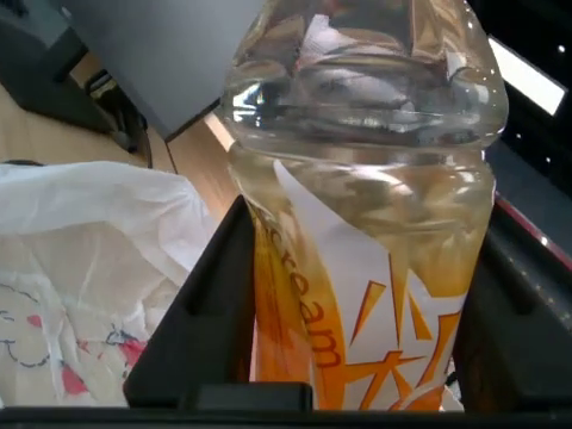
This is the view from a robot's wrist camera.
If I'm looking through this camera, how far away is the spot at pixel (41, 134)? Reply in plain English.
Close to 54.2 centimeters.
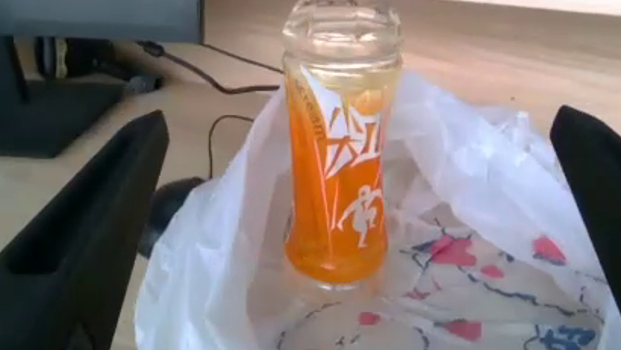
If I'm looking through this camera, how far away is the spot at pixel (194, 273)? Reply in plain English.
Close to 24.3 centimeters.
